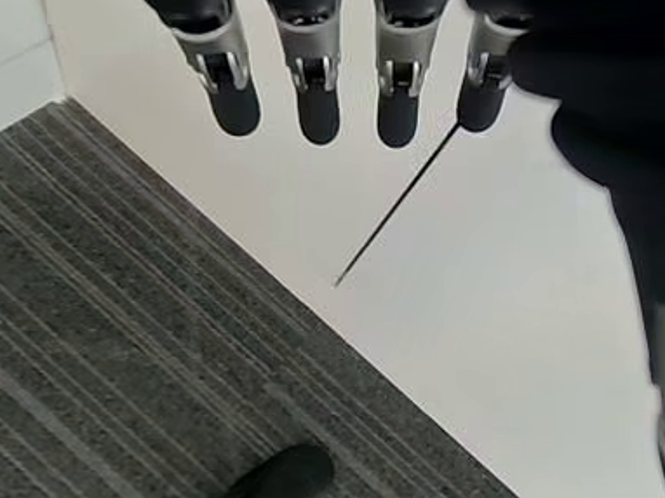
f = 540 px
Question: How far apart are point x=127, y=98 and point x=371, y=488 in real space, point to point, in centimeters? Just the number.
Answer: 50

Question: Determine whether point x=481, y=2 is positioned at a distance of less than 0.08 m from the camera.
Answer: Yes.

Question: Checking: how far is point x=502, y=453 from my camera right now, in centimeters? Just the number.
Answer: 59

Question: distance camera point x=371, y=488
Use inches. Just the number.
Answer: 24

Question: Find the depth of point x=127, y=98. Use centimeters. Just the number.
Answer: 61

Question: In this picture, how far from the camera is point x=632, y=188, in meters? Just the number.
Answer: 0.06

